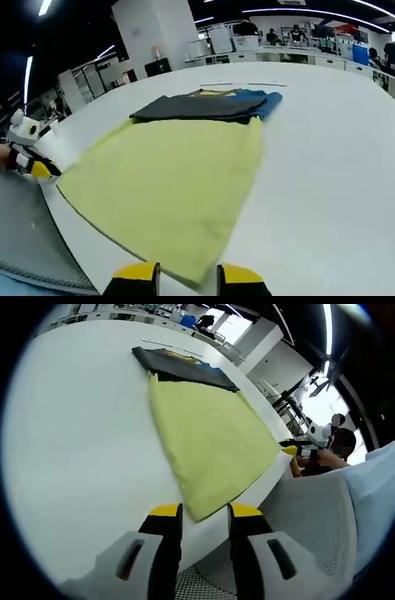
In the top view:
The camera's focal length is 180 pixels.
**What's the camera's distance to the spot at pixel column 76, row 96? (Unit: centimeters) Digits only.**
493.8

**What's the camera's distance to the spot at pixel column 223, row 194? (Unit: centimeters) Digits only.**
16.6

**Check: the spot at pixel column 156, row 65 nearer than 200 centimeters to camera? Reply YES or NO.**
NO

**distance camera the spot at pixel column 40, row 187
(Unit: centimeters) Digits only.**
29.8

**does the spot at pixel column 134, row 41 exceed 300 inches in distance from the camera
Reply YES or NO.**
NO

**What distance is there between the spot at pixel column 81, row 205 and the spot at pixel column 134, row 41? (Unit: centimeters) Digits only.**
345.2

